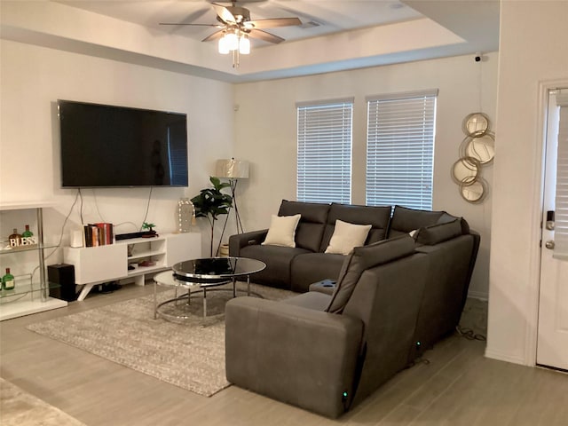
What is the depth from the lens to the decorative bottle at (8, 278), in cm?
471.1
